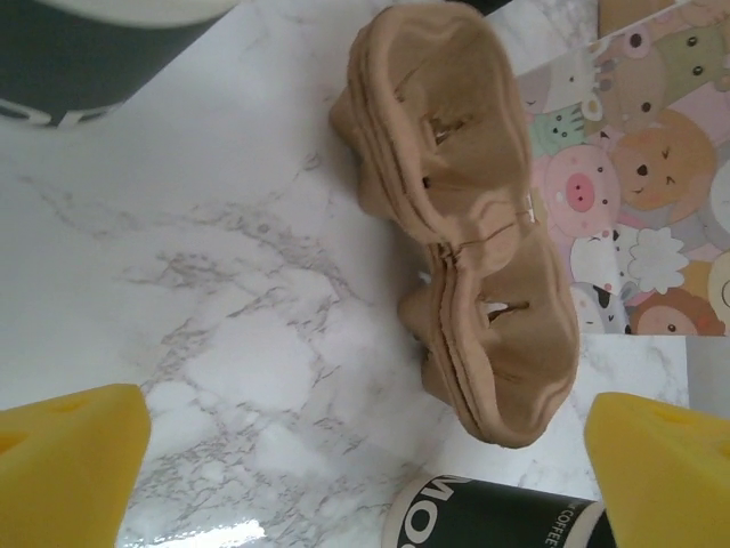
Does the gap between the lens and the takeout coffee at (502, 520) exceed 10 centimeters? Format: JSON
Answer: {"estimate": true}
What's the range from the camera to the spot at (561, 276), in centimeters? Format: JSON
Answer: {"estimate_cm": 25.4}
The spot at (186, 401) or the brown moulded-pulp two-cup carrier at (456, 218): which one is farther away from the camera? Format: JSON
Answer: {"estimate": "brown moulded-pulp two-cup carrier at (456, 218)"}
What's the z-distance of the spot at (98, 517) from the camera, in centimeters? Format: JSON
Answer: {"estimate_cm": 7.9}
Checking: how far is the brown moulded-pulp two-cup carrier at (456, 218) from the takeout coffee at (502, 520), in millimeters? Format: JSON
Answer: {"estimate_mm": 133}
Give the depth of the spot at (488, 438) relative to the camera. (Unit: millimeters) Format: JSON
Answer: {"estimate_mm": 206}
